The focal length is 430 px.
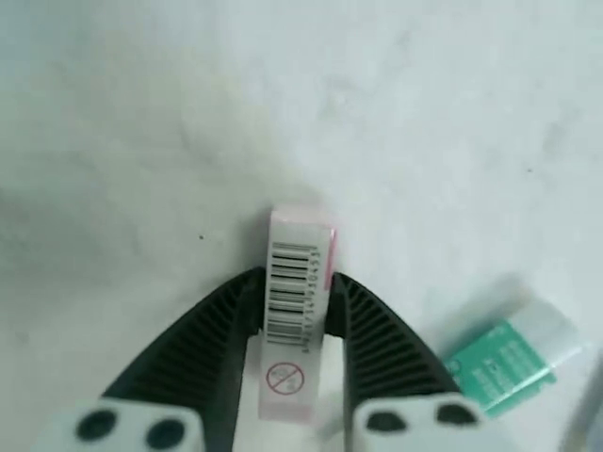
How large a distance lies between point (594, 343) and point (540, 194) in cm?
6.2

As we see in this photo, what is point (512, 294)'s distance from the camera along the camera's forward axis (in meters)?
0.14

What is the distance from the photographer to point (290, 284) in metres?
0.12

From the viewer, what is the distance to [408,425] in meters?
0.07

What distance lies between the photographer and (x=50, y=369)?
0.14 m

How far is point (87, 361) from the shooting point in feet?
0.47

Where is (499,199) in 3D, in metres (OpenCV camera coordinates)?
(0.061, -0.007, 0.130)

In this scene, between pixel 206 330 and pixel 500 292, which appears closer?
pixel 206 330

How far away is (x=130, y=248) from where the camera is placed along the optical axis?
0.13 meters

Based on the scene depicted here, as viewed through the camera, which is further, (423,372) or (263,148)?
(263,148)

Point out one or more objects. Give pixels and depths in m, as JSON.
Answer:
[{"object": "green eraser", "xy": [509, 362], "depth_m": 0.138}]

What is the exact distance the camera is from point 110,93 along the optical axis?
11.9 centimetres

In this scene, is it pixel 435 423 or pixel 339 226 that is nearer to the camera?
pixel 435 423

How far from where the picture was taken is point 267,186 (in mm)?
129

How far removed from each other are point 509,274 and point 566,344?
0.03m

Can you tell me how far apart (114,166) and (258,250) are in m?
0.05

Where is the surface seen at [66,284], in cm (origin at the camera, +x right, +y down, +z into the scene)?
(-7.3, 2.0, 13.7)

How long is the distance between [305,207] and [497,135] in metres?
0.06
